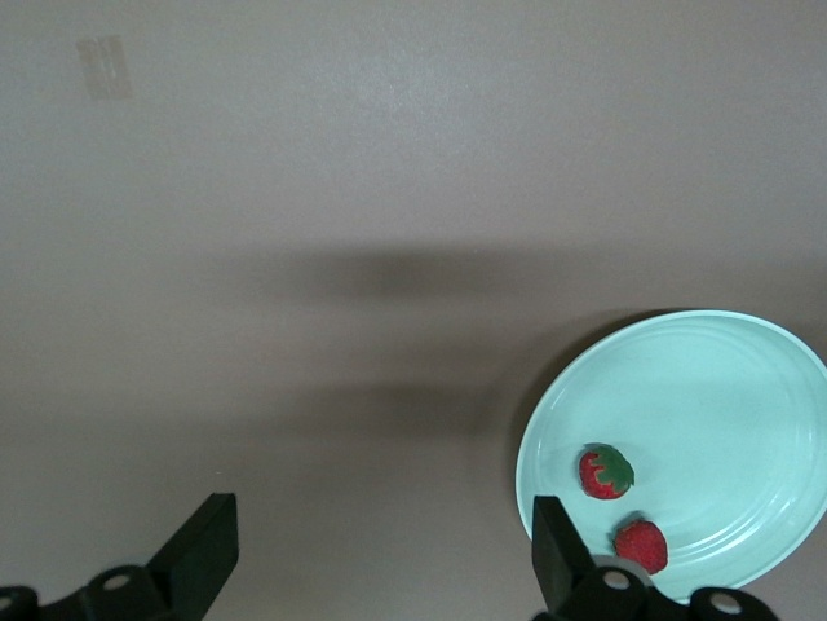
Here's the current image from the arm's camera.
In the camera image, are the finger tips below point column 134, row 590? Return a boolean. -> False.
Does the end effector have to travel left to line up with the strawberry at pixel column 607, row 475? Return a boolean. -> false
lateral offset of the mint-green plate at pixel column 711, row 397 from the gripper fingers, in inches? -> Looks like 7.6 in to the right.
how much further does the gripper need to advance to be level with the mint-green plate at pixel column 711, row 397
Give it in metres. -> Around 0.144 m to go.
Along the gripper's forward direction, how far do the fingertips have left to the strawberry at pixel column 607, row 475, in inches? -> I'd say 4.9 in.
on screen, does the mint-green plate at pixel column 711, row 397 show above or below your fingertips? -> In the image, the mint-green plate at pixel column 711, row 397 is above the fingertips.
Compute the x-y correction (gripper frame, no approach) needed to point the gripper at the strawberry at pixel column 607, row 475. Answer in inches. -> The gripper should go 4.8 in to the right and 1.6 in down.
